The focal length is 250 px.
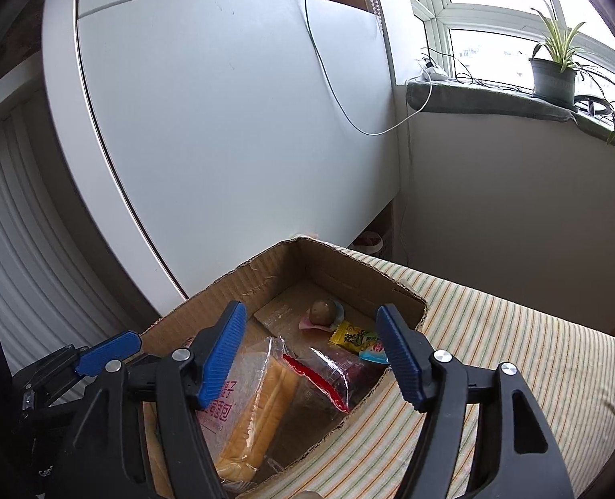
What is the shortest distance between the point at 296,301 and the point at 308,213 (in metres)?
0.188

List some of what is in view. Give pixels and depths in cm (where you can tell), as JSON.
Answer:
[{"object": "grey window sill", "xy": [488, 96]}, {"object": "open brown corrugated cardboard box", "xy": [268, 278], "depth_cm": 26.9}, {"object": "small yellow packet", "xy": [356, 337], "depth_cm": 20.7}, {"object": "white panelled wall", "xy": [228, 130], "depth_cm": 25.8}, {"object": "red serrated strip", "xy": [320, 383], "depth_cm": 13.5}, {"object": "bread bag", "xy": [260, 403], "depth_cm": 13.1}]

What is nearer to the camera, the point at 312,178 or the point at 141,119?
the point at 141,119

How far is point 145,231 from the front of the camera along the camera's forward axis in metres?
0.219

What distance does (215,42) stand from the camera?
0.196 metres

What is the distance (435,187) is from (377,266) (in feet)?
1.494

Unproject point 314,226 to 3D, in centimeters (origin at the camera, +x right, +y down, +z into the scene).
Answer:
(1.3, -4.0, 44.0)

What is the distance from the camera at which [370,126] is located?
480mm

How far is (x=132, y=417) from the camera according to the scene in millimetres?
49

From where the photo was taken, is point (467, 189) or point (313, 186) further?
point (467, 189)

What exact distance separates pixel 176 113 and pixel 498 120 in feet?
2.019

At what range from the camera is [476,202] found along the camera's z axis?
53.3 centimetres

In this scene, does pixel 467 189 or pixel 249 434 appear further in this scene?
pixel 467 189

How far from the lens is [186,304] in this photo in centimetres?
21.6

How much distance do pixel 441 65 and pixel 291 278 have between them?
1.125 meters

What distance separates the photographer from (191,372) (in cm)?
7.0

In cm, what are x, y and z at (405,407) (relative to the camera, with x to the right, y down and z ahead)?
(7.9, 13.0, 15.9)

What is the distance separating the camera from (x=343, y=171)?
1.499ft
